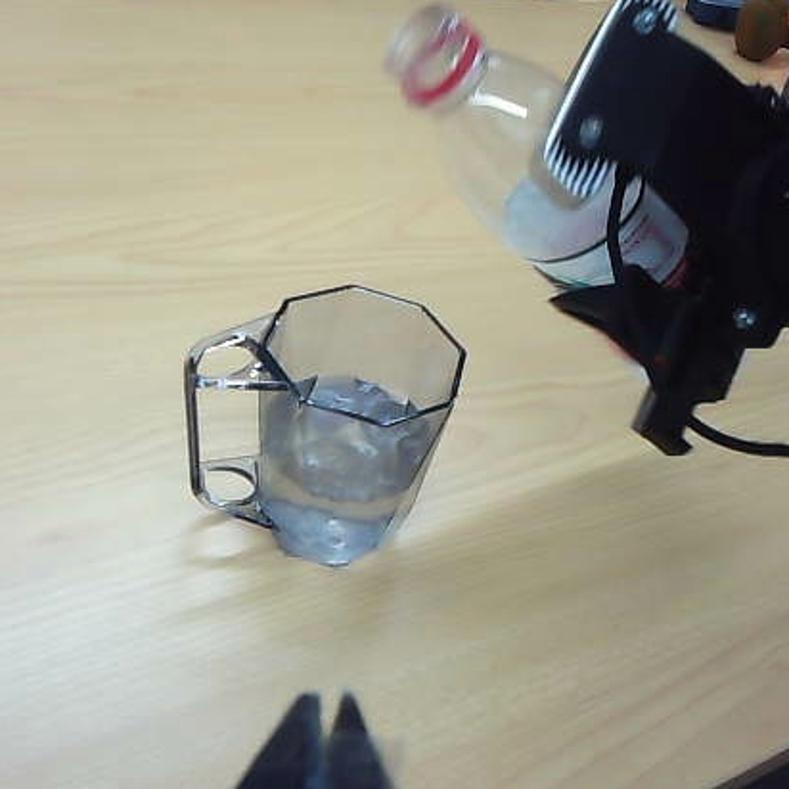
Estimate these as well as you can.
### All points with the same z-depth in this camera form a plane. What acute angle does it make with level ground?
Approximately 47°

